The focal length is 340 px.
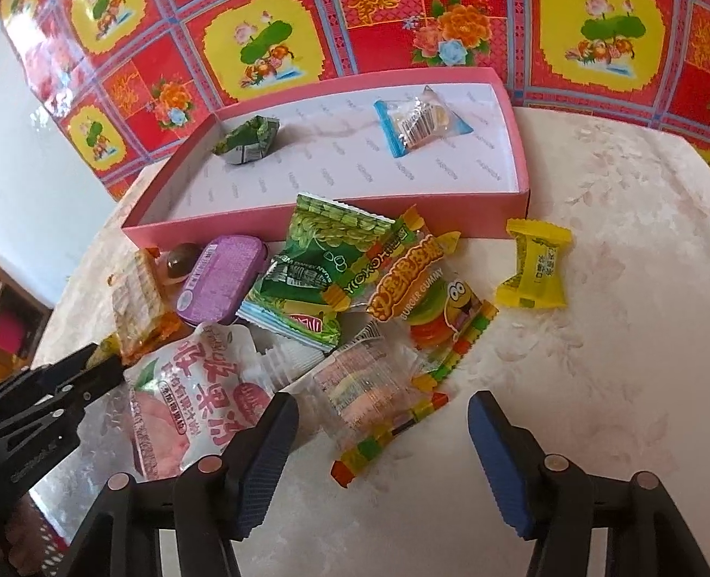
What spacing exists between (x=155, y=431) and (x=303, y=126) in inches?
10.37

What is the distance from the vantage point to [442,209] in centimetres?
14.9

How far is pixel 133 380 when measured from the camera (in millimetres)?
126

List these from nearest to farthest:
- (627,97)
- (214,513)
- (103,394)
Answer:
(214,513) → (103,394) → (627,97)

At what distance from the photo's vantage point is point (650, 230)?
132mm

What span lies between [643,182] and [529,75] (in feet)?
0.43

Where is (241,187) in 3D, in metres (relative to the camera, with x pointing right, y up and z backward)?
(-0.089, 0.079, -0.244)

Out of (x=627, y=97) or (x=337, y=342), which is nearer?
(x=337, y=342)

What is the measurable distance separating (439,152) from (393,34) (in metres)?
0.12

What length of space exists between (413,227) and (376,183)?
8.9 centimetres

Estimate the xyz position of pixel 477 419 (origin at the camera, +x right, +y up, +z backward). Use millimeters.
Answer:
(39, -43, -97)

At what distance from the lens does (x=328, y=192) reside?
21.0 centimetres

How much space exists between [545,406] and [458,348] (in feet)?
0.14

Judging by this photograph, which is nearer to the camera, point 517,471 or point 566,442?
point 517,471

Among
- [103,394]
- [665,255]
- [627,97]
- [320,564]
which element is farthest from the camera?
[627,97]

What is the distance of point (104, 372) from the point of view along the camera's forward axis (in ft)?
0.51

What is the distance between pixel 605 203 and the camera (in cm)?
15.2

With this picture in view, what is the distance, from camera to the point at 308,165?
0.770 ft

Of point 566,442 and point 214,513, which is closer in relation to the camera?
point 214,513

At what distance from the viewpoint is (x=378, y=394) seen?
0.11 metres

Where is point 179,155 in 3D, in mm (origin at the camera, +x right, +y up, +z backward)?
(-168, 127, -268)

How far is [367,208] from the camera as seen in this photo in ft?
0.51

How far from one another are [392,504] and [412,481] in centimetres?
1.2
